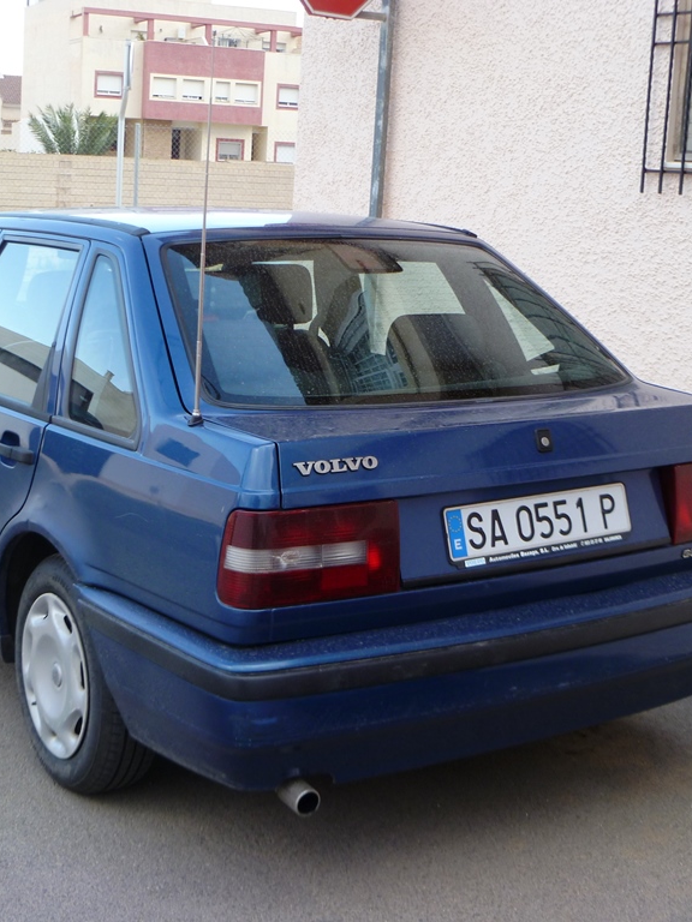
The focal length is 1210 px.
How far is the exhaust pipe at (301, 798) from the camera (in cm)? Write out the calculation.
Edge pixels: (284, 783), (315, 812)
Physical size: about 8.4 cm
Apparent size = sqrt((315 - 284)^2 + (812 - 783)^2) = 42 px
Distance from the camera = focal length * physical size / apparent size = 1210 * 8.4 / 42 = 242.0 cm
